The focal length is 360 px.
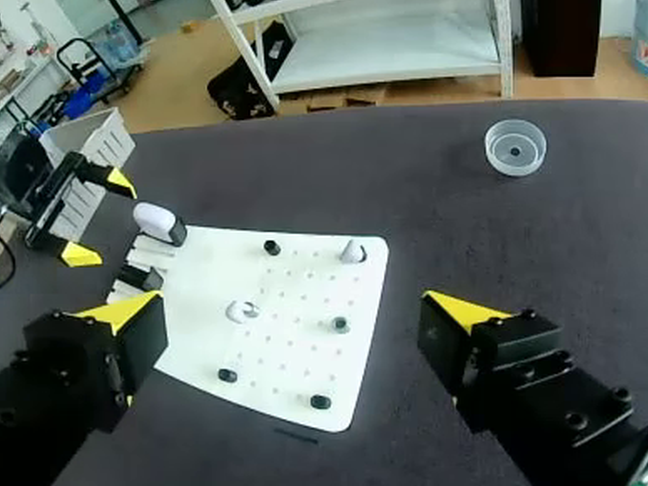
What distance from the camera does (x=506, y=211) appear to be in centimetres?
27.1

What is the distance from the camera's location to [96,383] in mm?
62

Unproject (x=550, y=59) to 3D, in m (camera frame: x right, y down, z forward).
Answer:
(1.011, -0.735, 1.151)

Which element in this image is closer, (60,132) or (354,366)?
(354,366)

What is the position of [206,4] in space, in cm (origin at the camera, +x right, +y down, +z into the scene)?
(-124.7, -248.7, 295.9)

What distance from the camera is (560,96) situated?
116.1 centimetres

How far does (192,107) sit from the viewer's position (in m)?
2.059

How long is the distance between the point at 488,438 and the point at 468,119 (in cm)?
29.8

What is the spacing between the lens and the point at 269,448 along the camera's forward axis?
0.236 meters

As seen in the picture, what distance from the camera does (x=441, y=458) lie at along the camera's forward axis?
198 mm

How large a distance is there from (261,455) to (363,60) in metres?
1.582

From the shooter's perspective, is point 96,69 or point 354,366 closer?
point 354,366

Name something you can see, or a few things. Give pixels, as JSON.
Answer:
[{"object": "small clear dish", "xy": [513, 141]}]

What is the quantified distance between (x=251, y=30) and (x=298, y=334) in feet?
8.124

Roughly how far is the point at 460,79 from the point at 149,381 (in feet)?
5.304

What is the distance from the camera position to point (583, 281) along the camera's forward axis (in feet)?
0.716

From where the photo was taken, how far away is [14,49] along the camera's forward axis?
2.433 m

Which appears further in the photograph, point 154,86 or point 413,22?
point 154,86
